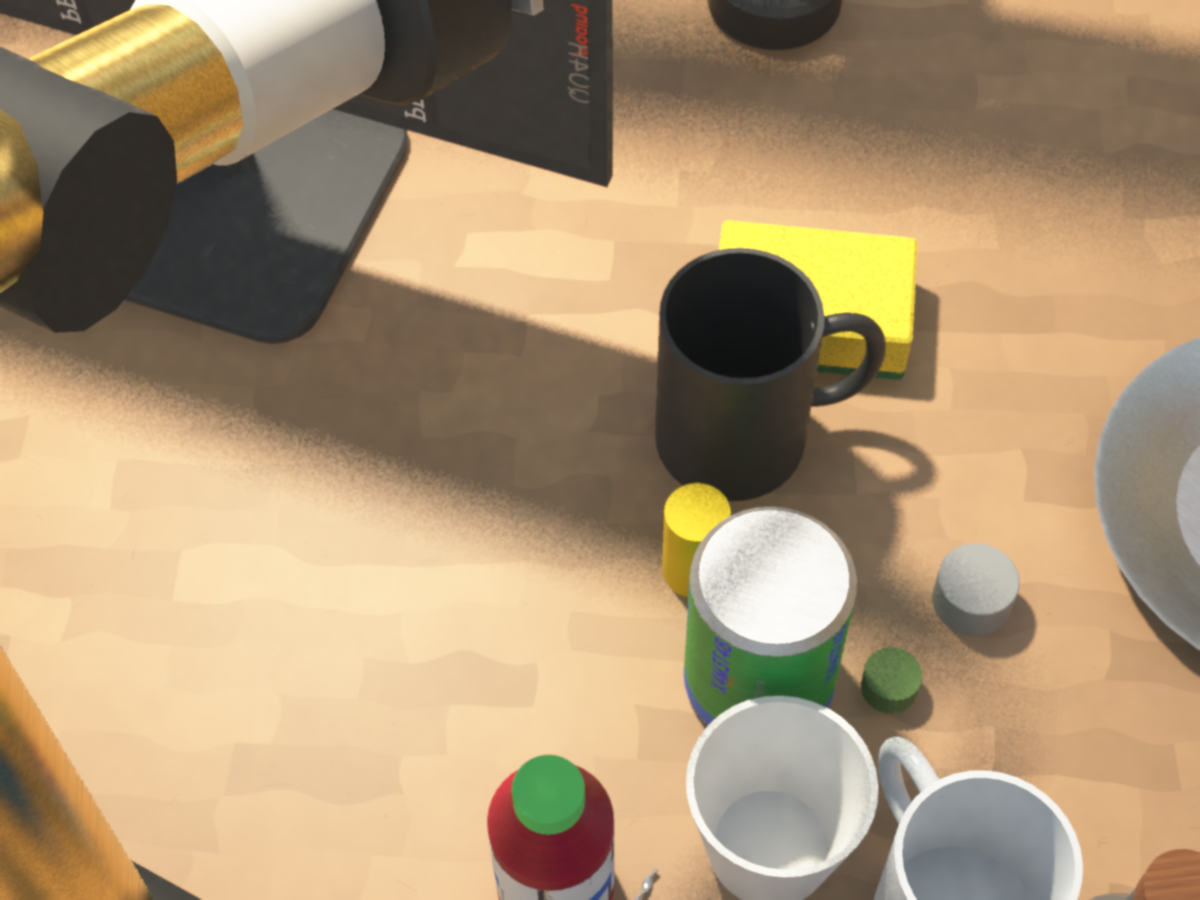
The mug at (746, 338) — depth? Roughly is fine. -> about 1040 millimetres
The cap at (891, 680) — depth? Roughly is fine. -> about 966 millimetres
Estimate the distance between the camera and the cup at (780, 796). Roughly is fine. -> about 949 millimetres
